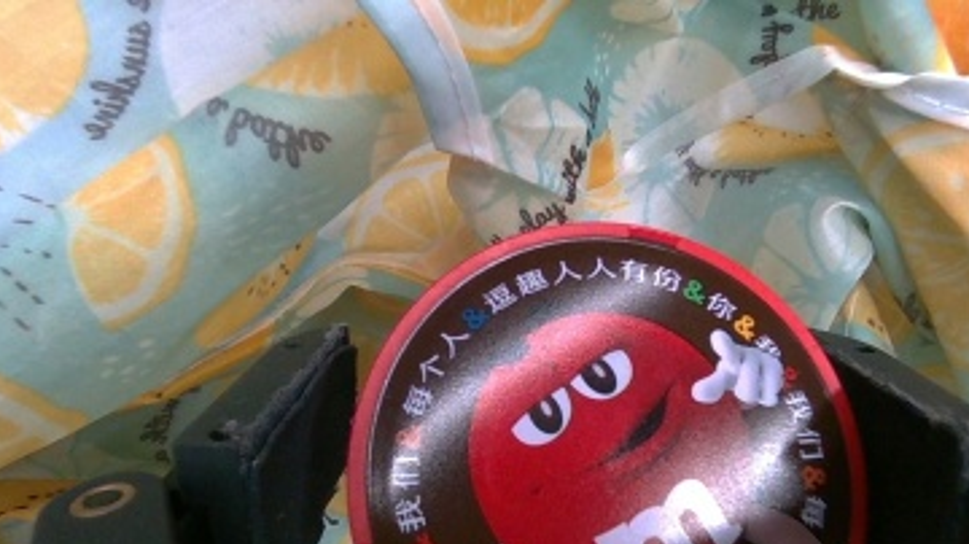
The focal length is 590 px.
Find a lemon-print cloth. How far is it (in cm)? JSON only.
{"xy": [238, 162], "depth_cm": 7.9}
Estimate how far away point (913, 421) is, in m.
0.068
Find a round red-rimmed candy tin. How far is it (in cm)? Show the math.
Pixel: (606, 478)
Edge pixels: (353, 434), (854, 434)
Span in pixels = 854 - 353 = 501 px
True span ≈ 5.7 cm
Depth = focal length * true span / span in pixels = 590 * 5.7 / 501 = 6.7 cm
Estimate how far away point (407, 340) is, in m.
0.068
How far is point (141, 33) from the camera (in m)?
0.087
